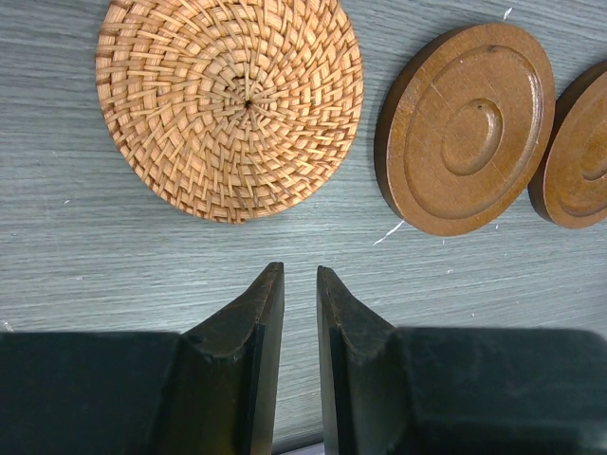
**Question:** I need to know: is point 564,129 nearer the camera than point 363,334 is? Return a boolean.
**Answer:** False

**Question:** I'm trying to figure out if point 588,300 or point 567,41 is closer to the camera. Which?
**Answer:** Point 567,41

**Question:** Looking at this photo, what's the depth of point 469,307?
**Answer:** 264mm

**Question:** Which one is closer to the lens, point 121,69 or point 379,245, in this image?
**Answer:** Point 121,69

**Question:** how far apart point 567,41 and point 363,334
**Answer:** 219mm

